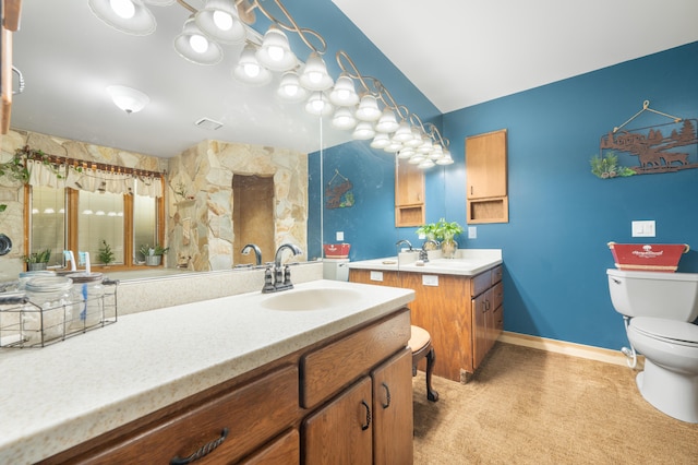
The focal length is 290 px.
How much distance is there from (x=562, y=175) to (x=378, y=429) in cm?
275

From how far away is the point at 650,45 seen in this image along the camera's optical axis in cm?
221

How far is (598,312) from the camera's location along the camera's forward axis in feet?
8.04

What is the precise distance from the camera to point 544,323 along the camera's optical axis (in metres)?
2.69

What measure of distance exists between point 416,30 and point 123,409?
97.5 inches

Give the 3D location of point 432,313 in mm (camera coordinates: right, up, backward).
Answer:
(615, -599, -2125)

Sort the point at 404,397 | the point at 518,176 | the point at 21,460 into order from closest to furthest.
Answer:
1. the point at 21,460
2. the point at 404,397
3. the point at 518,176

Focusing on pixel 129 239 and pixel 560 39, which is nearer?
pixel 129 239

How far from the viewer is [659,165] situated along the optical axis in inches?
88.4

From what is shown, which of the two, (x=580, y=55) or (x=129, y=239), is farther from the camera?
(x=580, y=55)

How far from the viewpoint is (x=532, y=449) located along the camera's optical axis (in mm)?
1426

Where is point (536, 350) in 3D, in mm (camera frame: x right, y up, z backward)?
(1711, -1082, -2639)

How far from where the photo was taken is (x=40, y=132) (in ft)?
2.61

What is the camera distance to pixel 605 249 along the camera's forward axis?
95.8 inches

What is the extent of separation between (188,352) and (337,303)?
740mm

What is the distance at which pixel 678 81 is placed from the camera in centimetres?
223

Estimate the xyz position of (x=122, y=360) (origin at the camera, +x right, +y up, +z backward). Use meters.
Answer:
(-0.43, -0.24, -0.54)

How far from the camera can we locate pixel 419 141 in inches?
97.1

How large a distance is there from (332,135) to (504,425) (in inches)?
76.5

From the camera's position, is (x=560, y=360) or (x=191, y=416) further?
(x=560, y=360)

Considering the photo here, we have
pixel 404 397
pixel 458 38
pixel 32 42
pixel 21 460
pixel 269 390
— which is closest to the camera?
pixel 21 460

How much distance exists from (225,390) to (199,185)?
83cm

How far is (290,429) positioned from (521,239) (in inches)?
111
